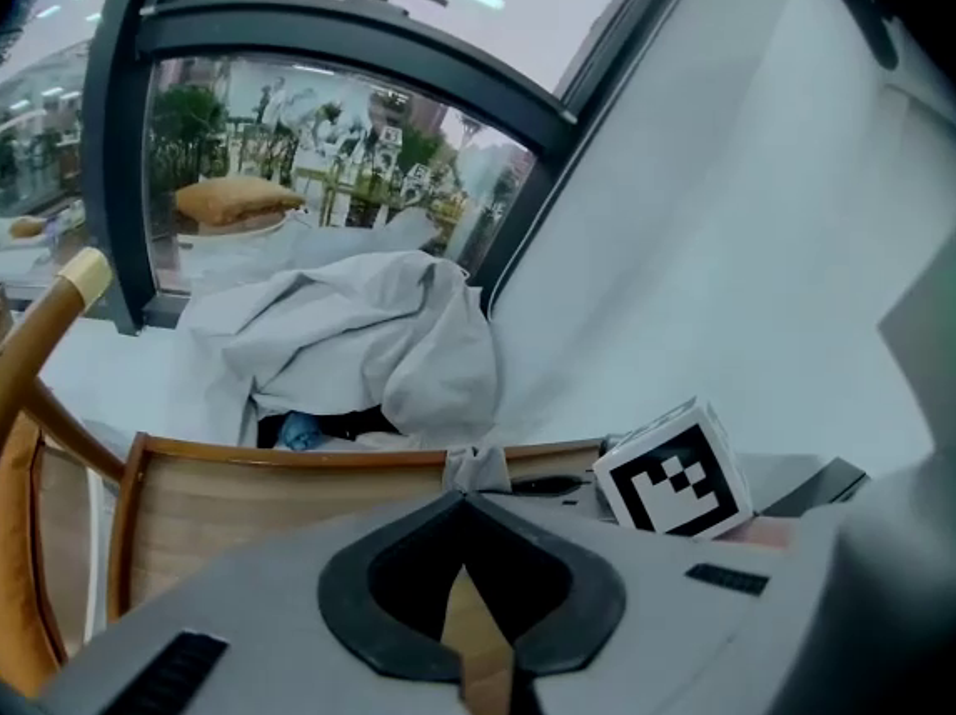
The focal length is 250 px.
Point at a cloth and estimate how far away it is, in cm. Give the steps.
Location: (476, 465)
Endpoints: (444, 469), (508, 469)
Size in pixels = 508 - 444 = 64 px
True size ≈ 5.7 cm
Distance from the camera = focal length · true size / size in pixels = 250 · 5.7 / 64 = 22.3 cm
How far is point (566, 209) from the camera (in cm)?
41.5
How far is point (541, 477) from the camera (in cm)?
21.1
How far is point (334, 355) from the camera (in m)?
0.379
